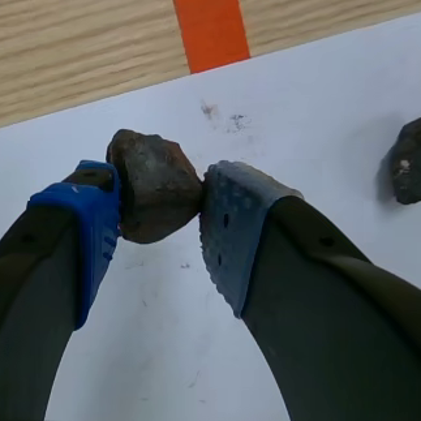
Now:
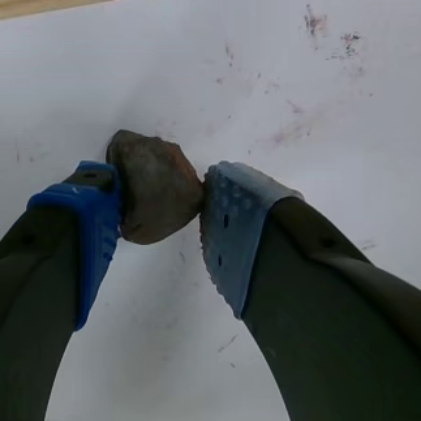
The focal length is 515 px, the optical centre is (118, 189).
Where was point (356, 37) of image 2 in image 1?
[241, 116]
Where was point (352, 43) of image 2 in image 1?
[239, 121]
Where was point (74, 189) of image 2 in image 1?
on the gripper
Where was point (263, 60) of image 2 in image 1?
[178, 139]
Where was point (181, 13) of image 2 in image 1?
[113, 113]
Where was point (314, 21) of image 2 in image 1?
[209, 109]
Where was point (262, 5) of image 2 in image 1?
[170, 101]
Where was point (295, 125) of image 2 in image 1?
hidden
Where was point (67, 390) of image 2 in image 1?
out of view
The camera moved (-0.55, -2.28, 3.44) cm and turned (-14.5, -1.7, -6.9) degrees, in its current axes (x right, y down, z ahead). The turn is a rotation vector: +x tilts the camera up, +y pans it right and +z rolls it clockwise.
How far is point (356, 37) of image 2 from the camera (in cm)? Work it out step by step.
Same point in image 1: (241, 116)
Lens distortion: small
With the camera's turn undone = (241, 116) rotated by (14.5, 1.7, 6.9) degrees = (283, -8)
Shift in x = 283 − 356 = -73 px
Pixels from centre = 283 − 118 = 165 px
Depth = (focal length × move right − pixels from centre × move ahead) ÷ shift = (515 × (-0.55) − 165 × 3.44) ÷ (-73) = (-283.25 − 567.6) ÷ (-73) = -850.85 ÷ (-73) = 11.7 cm
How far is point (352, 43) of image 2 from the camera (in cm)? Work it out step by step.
Same point in image 1: (239, 121)
Lens distortion: small
With the camera's turn undone = (239, 121) rotated by (14.5, 1.7, 6.9) degrees = (280, -2)
Shift in x = 280 − 352 = -72 px
Pixels from centre = 280 − 118 = 162 px
Depth = (focal length × move right − pixels from centre × move ahead) ÷ shift = (515 × (-0.55) − 162 × 3.44) ÷ (-72) = (-283.25 − 557.28) ÷ (-72) = -840.53 ÷ (-72) = 11.7 cm
